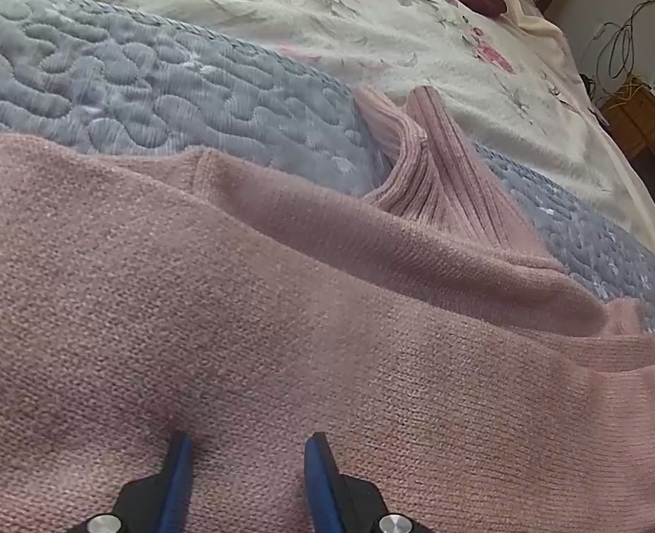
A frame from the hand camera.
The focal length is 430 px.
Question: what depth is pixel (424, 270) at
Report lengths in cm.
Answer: 20.0 centimeters

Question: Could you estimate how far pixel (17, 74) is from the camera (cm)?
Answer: 15.2 centimeters

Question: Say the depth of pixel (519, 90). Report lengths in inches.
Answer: 22.0 inches

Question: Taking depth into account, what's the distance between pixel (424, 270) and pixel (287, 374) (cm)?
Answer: 9.4 centimeters

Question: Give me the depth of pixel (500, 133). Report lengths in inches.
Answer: 15.3 inches

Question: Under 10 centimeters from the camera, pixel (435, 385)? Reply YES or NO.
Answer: NO

